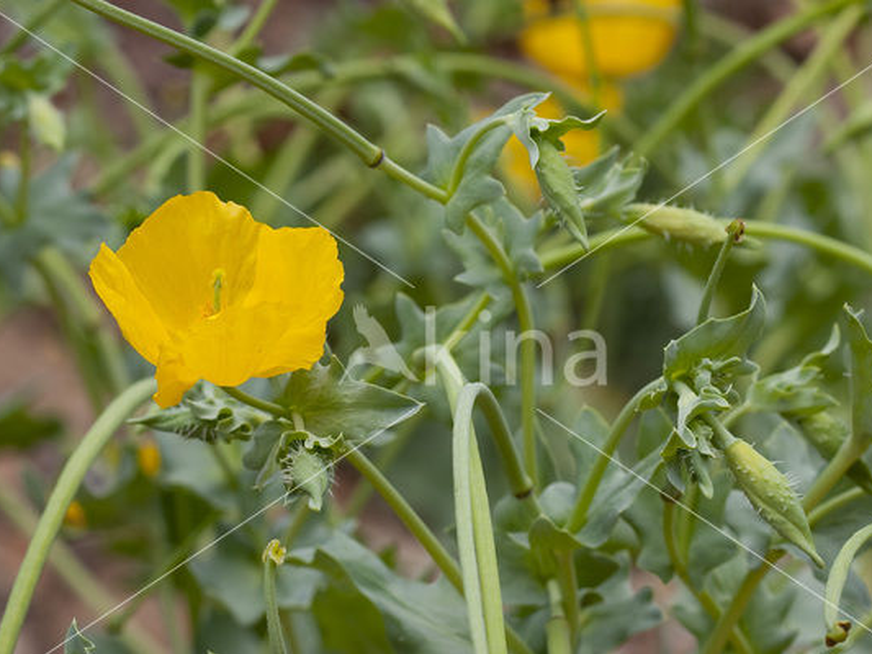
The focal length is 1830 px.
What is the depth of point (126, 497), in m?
0.720
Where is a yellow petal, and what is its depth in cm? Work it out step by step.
Location: (298, 293)
Opposite edges: (292, 370), (303, 228)
Size in the image = √((303 - 292)² + (370 - 228)²) = 142 px
Real size ≈ 3.8 cm
Depth = focal length × real size / size in the image = 1830 × 3.8 / 142 = 49.0 cm
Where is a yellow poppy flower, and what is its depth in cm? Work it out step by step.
Location: (221, 293)
Opposite edges: (94, 283), (339, 300)
Size in the image = √((339 - 94)² + (300 - 283)²) = 246 px
Real size ≈ 6.5 cm
Depth = focal length × real size / size in the image = 1830 × 6.5 / 246 = 48.4 cm
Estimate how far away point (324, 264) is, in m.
0.483
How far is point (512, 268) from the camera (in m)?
0.549
